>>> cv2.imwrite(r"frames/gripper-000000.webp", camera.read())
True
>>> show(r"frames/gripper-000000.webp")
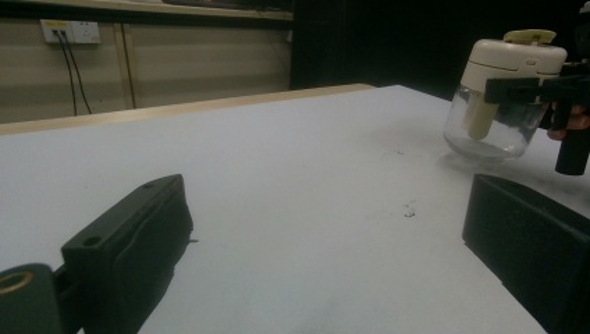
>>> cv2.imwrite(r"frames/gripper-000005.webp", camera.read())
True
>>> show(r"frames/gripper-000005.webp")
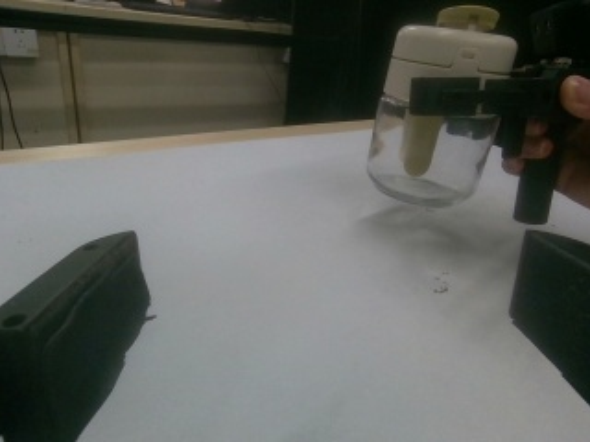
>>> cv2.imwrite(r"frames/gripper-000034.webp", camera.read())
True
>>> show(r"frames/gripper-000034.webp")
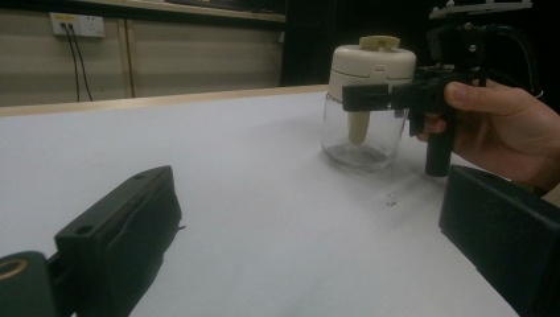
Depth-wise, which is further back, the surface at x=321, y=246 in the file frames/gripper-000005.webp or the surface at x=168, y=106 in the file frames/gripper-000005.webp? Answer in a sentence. Between the surface at x=321, y=246 in the file frames/gripper-000005.webp and the surface at x=168, y=106 in the file frames/gripper-000005.webp, the greater distance from the camera belongs to the surface at x=168, y=106 in the file frames/gripper-000005.webp.
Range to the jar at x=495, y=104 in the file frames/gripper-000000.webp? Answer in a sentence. Seen from the camera, the jar at x=495, y=104 in the file frames/gripper-000000.webp lies at a depth of 29.9cm.
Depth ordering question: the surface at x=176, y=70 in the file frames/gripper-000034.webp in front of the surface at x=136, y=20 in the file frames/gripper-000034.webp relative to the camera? no
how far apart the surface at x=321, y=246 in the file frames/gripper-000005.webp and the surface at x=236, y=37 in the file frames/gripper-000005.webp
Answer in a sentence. The distance from the surface at x=321, y=246 in the file frames/gripper-000005.webp to the surface at x=236, y=37 in the file frames/gripper-000005.webp is 144.5cm.
